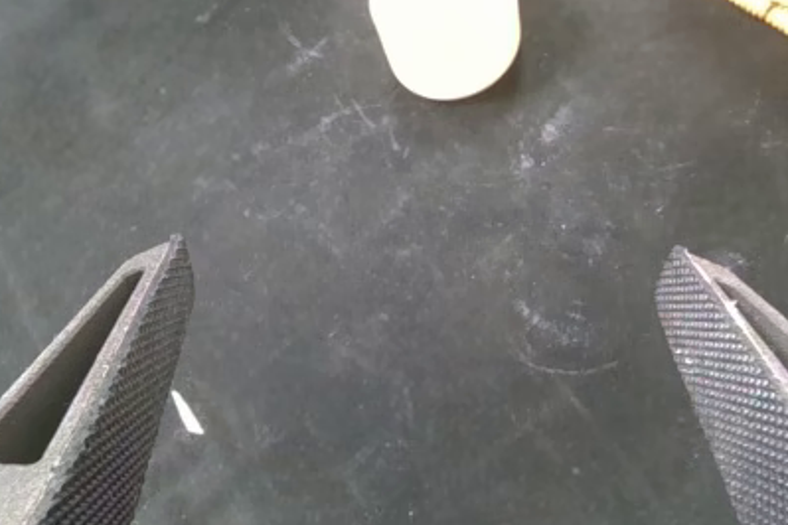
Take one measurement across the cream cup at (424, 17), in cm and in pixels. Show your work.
True size ≈ 5.7 cm
Edge pixels: (372, 17), (520, 17)
Size in pixels = 520 - 372 = 148 px
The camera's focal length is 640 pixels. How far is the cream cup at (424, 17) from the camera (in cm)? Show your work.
Depth = focal length * true size / size in pixels = 640 * 5.7 / 148 = 24.6 cm
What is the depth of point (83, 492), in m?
0.082
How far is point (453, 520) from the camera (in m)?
0.212
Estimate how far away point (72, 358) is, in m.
0.096
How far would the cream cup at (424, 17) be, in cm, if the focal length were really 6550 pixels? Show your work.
Depth = focal length * true size / size in pixels = 6550 * 5.7 / 148 = 252.3 cm
